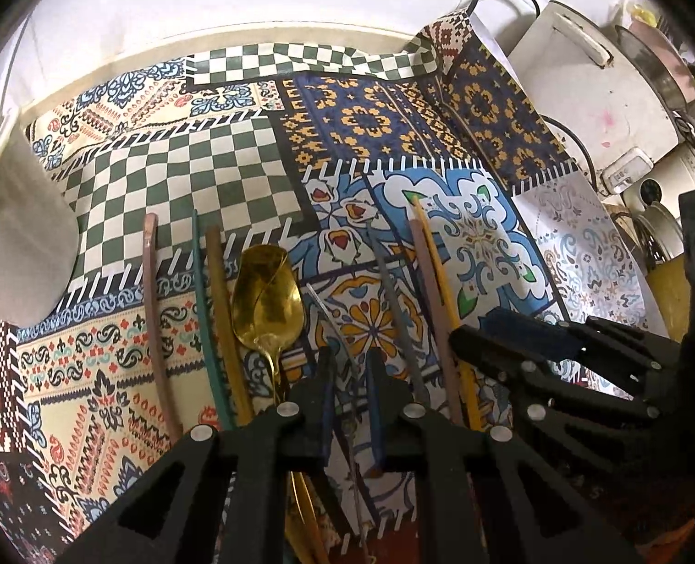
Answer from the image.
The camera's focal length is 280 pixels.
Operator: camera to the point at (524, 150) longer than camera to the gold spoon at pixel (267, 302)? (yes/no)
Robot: yes
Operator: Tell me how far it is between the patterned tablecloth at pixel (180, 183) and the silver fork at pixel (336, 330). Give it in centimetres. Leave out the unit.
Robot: 12.0
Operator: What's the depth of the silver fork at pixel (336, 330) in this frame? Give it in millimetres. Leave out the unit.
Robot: 131
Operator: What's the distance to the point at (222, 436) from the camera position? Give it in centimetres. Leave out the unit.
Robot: 6.7
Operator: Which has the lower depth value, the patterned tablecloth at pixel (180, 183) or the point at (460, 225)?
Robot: patterned tablecloth at pixel (180, 183)
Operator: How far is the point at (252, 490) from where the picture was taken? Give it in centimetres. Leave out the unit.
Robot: 4.8
